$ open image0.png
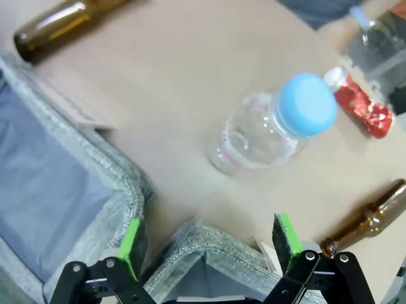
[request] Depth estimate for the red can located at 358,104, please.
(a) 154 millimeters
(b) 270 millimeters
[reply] b
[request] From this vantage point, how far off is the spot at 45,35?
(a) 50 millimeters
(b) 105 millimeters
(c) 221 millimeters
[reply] c
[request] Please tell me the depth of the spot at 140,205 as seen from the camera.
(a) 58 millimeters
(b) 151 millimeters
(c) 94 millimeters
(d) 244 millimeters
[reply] b
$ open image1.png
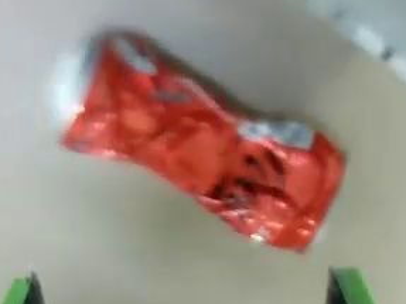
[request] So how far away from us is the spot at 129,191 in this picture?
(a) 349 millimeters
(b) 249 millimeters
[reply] b
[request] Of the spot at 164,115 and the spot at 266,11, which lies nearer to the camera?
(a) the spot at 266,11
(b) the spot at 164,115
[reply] b
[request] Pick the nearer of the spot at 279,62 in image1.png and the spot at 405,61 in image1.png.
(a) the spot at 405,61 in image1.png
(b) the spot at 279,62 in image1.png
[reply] b
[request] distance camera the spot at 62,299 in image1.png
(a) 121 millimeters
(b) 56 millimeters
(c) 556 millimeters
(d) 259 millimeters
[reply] d
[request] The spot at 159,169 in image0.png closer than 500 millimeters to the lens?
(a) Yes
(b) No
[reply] a
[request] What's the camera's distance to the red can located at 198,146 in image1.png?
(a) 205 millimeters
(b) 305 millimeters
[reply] a
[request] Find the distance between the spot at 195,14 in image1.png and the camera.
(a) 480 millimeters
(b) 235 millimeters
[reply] b
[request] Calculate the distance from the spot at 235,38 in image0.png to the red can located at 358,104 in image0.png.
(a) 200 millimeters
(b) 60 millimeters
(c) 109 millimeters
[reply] a
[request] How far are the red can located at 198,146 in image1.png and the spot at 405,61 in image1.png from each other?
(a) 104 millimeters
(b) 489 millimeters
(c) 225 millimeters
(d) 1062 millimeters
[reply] d
